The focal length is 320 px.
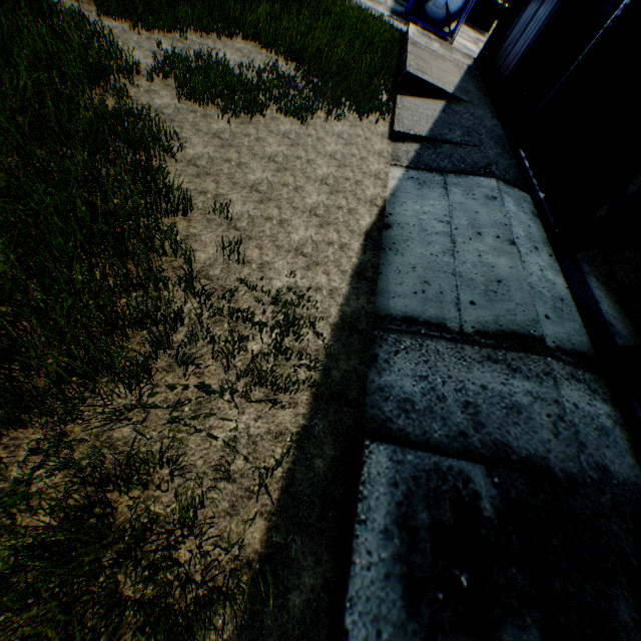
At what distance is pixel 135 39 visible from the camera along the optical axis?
6.54 m

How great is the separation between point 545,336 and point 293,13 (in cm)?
1176

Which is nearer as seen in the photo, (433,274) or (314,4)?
(433,274)

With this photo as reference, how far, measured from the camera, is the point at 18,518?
2.23m

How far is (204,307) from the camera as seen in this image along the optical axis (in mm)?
3627

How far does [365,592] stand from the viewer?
8.09 feet

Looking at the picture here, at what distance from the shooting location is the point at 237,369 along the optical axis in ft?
11.0

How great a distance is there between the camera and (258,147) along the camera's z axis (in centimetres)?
580

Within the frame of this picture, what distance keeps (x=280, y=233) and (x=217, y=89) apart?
12.0 feet

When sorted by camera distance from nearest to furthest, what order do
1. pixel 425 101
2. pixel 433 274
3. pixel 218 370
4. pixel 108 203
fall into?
pixel 218 370
pixel 108 203
pixel 433 274
pixel 425 101

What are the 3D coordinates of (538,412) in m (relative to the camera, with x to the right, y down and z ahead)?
(2.44, 1.03, 3.59)

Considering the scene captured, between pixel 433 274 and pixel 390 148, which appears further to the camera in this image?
pixel 390 148

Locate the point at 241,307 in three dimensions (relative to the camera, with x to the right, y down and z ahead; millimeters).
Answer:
(-929, -148, 3787)

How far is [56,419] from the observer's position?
2.62 metres

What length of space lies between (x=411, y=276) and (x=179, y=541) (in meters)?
4.20

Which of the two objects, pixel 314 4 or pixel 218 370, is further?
pixel 314 4

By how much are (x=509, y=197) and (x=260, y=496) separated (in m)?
7.00

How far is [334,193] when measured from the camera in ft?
18.9

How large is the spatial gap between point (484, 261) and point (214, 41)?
8.21 m

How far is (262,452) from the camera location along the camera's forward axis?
2.98 m

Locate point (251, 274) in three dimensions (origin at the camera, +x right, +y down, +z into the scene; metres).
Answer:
(-0.88, -0.58, 4.11)

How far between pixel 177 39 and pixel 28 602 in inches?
380

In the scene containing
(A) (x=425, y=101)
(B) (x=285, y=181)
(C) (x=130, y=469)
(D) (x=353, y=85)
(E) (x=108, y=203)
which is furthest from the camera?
(A) (x=425, y=101)
